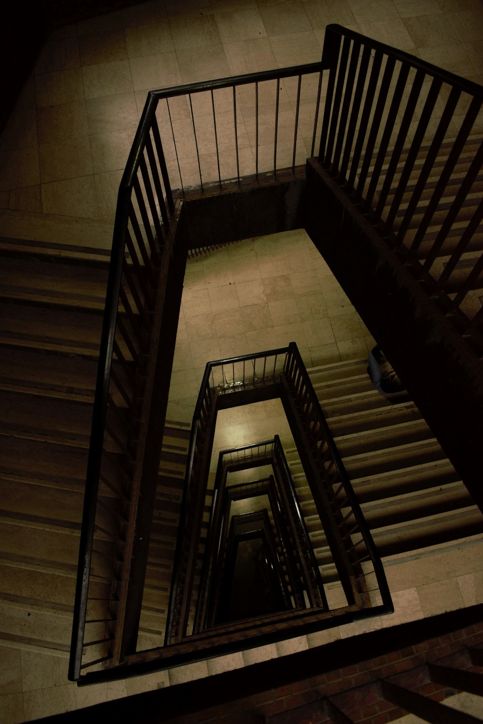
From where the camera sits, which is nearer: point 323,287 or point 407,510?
point 407,510

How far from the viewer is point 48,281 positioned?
11.9ft

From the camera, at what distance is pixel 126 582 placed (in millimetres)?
3035

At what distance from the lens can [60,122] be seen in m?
4.61

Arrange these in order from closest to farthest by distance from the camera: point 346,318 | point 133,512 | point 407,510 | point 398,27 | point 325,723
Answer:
point 325,723 < point 133,512 < point 407,510 < point 398,27 < point 346,318

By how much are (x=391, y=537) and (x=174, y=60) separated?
19.1 feet

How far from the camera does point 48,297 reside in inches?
139

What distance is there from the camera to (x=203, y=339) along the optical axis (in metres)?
7.52

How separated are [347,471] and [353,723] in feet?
9.64

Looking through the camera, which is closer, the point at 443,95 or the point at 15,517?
the point at 15,517

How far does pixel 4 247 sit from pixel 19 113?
2106 mm

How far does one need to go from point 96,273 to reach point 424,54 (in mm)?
4782

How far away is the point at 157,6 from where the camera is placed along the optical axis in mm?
5395

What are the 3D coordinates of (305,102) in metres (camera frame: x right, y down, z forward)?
(0.70, -2.84, 4.59)

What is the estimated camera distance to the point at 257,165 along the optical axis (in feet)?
12.9

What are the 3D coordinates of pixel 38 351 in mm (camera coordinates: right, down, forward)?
(-1657, -85, 3434)

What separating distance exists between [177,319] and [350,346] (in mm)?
4660

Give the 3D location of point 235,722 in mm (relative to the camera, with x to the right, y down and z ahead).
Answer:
(-28, 1790, 2082)

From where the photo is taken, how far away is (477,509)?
4102 millimetres

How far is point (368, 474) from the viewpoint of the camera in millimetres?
4730

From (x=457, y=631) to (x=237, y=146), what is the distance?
4.23 m

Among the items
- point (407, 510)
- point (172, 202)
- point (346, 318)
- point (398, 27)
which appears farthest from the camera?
point (346, 318)

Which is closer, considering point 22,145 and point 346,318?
point 22,145
